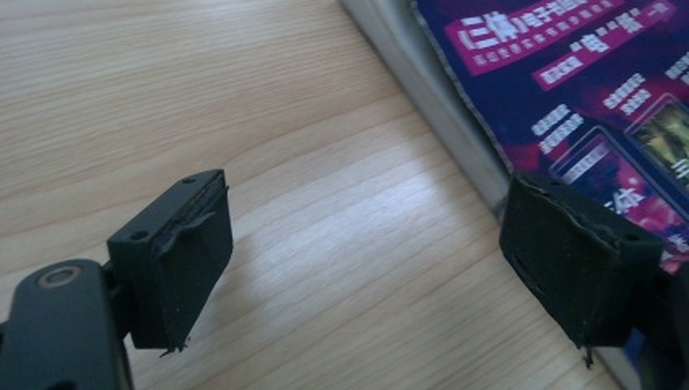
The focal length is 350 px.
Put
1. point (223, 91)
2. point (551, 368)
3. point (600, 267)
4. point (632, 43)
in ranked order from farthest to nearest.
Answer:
point (632, 43) > point (223, 91) > point (551, 368) > point (600, 267)

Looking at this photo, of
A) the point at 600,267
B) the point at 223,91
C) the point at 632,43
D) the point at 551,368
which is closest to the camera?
the point at 600,267

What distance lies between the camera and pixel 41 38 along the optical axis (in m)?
0.144

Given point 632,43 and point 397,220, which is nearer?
point 397,220

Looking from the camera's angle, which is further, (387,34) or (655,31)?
(655,31)

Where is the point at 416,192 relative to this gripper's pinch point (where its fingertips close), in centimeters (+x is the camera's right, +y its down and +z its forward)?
(2.2, 0.4, 2.4)

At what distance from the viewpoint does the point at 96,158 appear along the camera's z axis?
0.123 meters

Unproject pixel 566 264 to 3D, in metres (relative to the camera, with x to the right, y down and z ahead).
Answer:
(0.046, 0.014, 0.073)

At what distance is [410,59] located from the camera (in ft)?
0.460

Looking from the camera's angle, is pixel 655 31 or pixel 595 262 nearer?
pixel 595 262

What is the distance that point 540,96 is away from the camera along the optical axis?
142mm

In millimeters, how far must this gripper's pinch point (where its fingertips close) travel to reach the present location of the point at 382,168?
29

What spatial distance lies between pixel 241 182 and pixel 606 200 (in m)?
0.131

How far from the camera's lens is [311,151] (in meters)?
0.134

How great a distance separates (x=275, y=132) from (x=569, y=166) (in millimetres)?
111

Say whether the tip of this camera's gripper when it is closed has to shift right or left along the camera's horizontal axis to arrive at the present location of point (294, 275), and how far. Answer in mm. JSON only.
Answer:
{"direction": "left", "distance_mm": 21}

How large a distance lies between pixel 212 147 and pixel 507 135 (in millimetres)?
107

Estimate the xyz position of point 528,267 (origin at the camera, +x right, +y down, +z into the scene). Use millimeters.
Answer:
(45, 18, 86)

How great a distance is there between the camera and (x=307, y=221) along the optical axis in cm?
12.2

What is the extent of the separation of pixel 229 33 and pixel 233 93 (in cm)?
3.5

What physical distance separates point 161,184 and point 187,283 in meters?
0.062

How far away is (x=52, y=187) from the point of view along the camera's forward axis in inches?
4.61

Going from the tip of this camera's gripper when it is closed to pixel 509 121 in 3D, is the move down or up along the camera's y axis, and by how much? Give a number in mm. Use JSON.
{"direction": "up", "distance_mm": 23}

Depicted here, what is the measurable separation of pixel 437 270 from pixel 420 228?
1.6cm

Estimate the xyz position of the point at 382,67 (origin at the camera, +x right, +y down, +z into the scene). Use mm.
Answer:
(17, -57, 157)

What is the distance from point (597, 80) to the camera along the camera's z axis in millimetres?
155

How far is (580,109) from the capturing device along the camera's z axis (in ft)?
0.473
